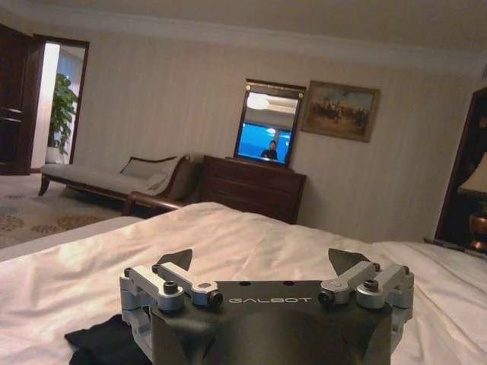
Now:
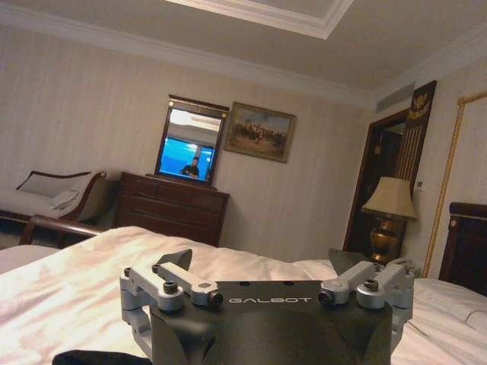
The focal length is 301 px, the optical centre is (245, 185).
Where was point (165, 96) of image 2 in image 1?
[242, 81]
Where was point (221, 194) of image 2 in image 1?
[298, 175]
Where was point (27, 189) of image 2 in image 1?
[128, 173]
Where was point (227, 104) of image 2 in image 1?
[304, 83]
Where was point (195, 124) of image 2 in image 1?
[273, 107]
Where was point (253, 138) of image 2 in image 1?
[331, 117]
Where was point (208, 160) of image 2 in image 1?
[287, 143]
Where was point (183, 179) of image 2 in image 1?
[261, 161]
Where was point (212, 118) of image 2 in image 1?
[289, 99]
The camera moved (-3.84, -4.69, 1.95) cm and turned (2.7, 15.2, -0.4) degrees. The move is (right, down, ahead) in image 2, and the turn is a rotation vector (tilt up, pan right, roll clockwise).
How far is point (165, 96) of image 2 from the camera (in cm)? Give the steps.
In image 1: (242, 81)
Lens distortion: small
Corrected for the turn = (242, 81) rotated by (-2.7, -15.2, 0.4) degrees = (161, 93)
Shift in x = 161 - 165 = -4 px, too small to triangulate
Depth ≈ 364.7 cm
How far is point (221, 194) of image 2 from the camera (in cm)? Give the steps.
In image 1: (298, 175)
Lens distortion: small
Corrected for the turn = (298, 175) rotated by (-2.7, -15.2, 0.4) degrees = (218, 189)
Shift in y = 189 - 194 = -5 px, too small to triangulate
Depth ≈ 321.3 cm
